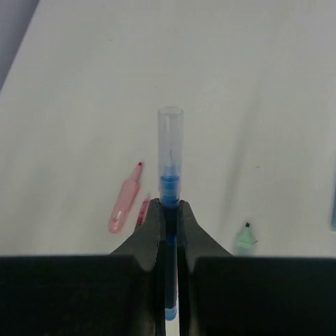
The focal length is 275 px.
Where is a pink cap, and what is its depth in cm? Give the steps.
Location: (123, 201)
Opposite edges: (112, 232), (141, 162)
Apparent size = √((141 − 112)² + (232 − 162)²) = 76 px
Real size ≈ 11.8 cm
Distance from the camera = focal length × real size ÷ apparent size = 275 × 11.8 ÷ 76 = 42.7 cm
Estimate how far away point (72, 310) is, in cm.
3.0
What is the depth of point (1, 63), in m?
0.65
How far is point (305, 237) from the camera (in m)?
0.34
